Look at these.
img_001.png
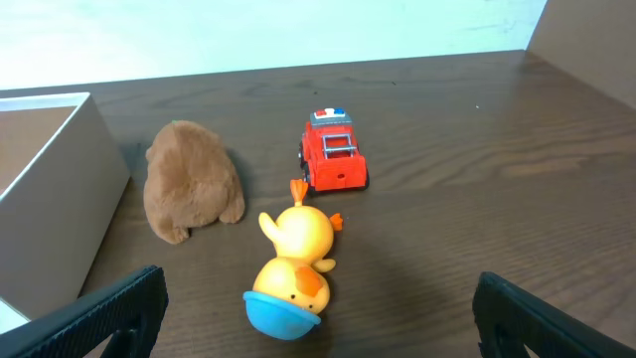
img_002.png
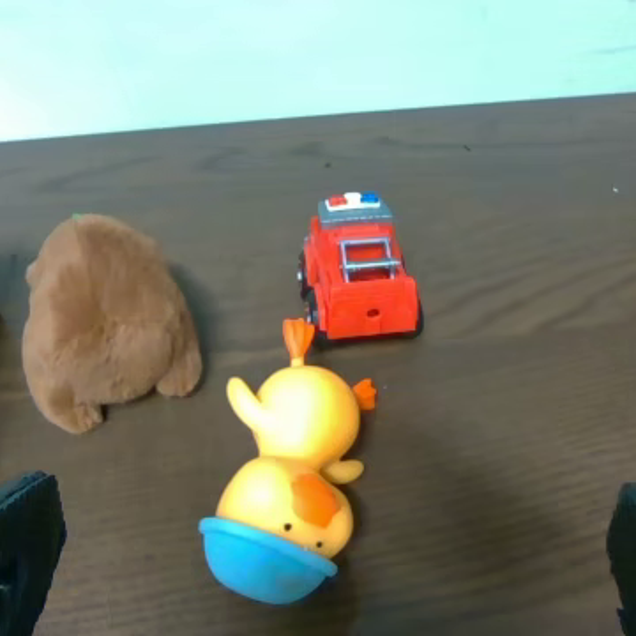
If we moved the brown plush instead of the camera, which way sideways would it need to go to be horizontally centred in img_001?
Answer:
right
